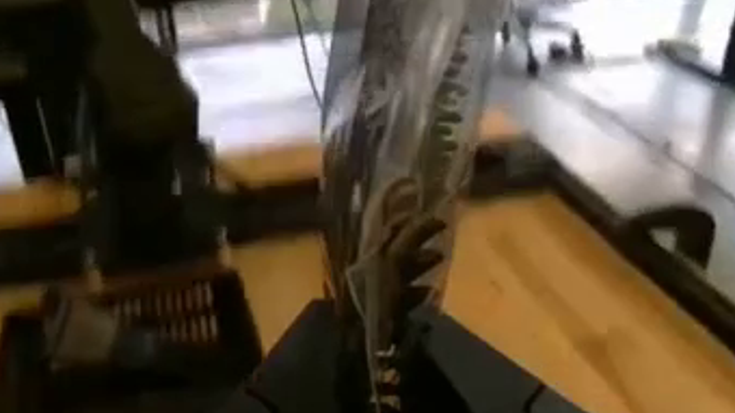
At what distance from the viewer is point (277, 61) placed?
3283 mm

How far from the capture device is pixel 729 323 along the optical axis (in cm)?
49.2

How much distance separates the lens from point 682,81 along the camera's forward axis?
3095 millimetres

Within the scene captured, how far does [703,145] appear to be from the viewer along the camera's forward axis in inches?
100.74

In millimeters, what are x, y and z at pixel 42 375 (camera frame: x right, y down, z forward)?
(-202, 105, 418)

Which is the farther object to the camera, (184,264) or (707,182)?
(707,182)

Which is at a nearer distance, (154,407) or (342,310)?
(342,310)

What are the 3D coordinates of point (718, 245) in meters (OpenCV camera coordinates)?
(0.974, 0.108, 2.035)

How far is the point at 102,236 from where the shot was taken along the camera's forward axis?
0.56 meters

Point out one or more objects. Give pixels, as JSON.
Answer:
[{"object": "clear crinkly packet", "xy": [422, 9]}]

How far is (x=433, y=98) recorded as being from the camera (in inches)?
3.70

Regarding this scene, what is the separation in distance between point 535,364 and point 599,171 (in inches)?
81.21

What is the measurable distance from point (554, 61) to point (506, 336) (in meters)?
3.01

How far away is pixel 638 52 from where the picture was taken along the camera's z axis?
338.8 cm

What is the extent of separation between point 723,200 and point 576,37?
1379 mm

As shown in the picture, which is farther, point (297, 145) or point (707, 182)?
point (707, 182)

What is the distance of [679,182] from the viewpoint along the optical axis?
2350 millimetres

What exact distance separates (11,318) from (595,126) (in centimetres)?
255.3
